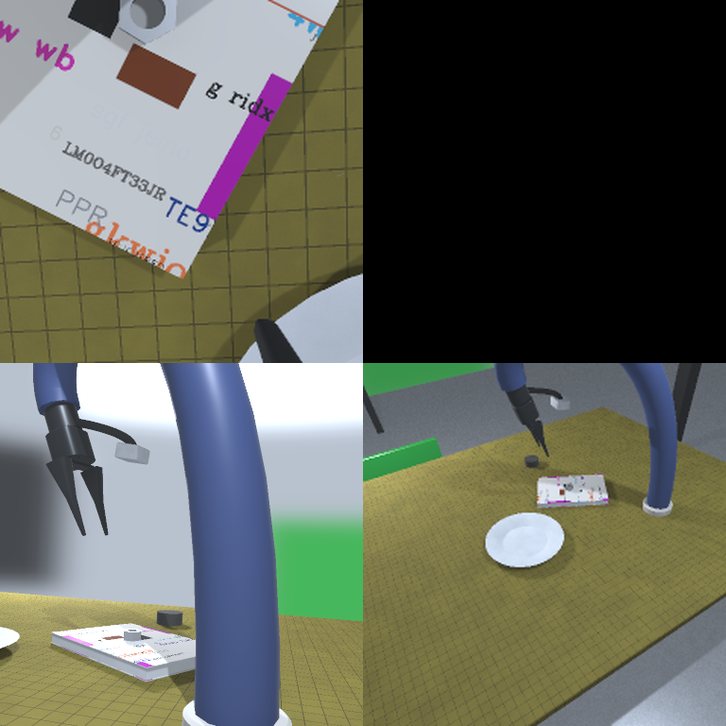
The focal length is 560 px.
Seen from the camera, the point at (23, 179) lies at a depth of 27.7 centimetres.
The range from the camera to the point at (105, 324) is 31.6 centimetres.
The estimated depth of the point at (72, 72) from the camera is 26.9 centimetres.
